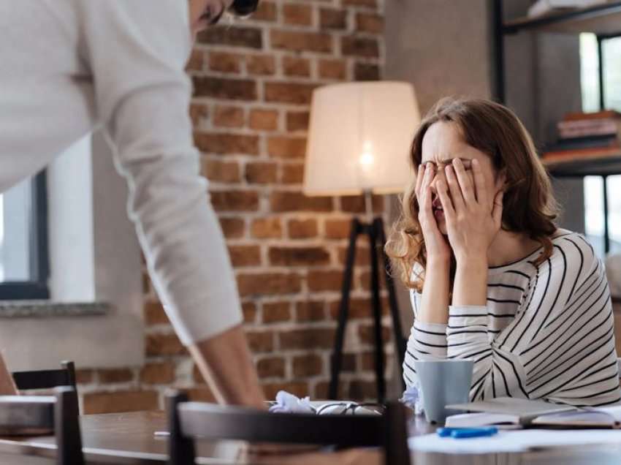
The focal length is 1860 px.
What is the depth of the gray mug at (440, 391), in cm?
271.9
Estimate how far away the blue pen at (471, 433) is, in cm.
250.5
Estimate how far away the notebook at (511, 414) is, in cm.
265.2
